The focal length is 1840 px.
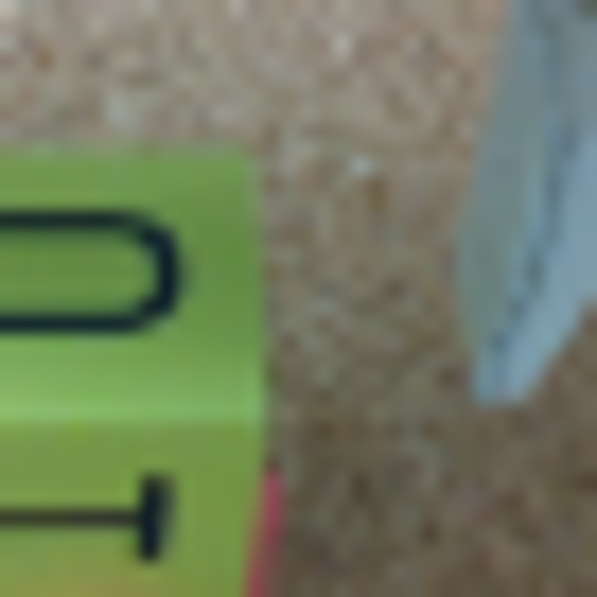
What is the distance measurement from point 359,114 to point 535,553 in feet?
0.250

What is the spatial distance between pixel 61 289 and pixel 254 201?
0.021 metres

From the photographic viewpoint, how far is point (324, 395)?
24.8 cm

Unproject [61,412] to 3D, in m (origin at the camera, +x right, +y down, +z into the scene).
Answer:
(-0.021, 0.010, 0.159)

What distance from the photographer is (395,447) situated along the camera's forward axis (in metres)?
0.244

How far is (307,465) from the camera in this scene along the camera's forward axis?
242 millimetres

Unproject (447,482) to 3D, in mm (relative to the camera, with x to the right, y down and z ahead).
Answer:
(19, 24, 242)

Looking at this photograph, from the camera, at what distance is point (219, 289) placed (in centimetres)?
16.9

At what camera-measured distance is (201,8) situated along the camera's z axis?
0.950ft

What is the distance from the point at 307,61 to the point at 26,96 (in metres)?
0.044

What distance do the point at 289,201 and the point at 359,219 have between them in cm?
1.0

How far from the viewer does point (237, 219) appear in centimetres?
17.4

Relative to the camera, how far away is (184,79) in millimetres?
280

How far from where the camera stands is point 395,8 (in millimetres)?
293

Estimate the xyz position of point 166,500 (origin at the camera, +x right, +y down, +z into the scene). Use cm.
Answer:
(-1.2, 1.9, 17.1)

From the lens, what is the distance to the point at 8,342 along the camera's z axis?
0.537ft
